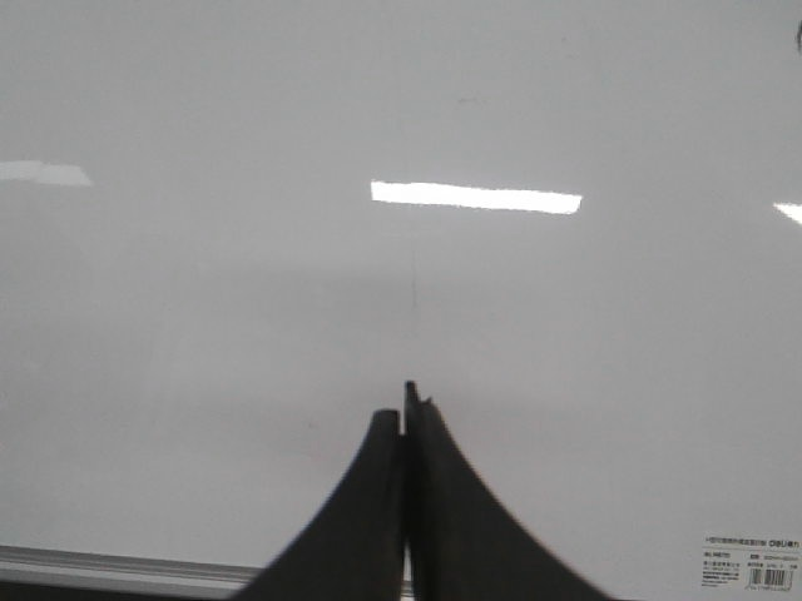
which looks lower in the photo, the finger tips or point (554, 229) The finger tips
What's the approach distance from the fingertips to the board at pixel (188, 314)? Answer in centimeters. 19 cm
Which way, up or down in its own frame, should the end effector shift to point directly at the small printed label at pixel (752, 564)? Down
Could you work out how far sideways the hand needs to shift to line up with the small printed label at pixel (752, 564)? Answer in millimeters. Right by 175 mm
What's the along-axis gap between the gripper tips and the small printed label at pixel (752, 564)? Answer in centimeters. 15 cm
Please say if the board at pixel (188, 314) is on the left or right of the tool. Left
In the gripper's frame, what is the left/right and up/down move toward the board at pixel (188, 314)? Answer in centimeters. Left by 11 cm and down by 5 cm
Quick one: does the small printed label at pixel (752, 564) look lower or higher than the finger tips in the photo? Lower
